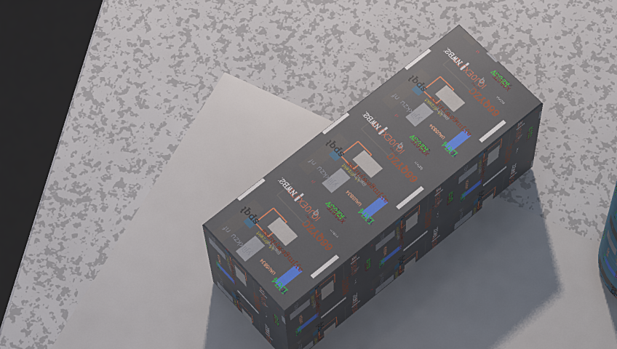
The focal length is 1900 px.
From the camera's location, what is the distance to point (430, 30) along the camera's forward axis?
1.189m

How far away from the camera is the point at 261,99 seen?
1.170 m

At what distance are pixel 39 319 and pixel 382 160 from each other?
0.225 meters

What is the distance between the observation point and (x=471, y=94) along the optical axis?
107.5 cm

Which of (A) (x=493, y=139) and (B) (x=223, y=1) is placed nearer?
(A) (x=493, y=139)

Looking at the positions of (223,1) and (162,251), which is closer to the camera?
(162,251)

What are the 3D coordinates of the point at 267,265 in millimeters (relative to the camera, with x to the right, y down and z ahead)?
(-22, 49, 1032)

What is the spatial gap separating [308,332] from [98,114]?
0.673 feet

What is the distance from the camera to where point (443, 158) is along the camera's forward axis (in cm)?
105.7

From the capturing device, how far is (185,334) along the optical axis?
1103 mm

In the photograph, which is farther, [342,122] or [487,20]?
[487,20]

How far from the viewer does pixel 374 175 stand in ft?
3.458

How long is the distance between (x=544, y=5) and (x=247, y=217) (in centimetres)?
26.9

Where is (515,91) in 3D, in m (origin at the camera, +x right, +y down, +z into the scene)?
(0.117, -0.047, 1.074)

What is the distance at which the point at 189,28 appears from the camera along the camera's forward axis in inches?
47.06

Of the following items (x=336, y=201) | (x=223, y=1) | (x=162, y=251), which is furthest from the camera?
(x=223, y=1)

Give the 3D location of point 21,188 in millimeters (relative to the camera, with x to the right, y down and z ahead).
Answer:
(-284, 14, 1881)

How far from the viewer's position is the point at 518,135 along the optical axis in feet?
3.549

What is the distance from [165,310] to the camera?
1.110 metres

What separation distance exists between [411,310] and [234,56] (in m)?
0.202

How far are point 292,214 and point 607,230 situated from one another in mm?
178

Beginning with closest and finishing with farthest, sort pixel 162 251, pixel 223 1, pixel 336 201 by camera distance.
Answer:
1. pixel 336 201
2. pixel 162 251
3. pixel 223 1
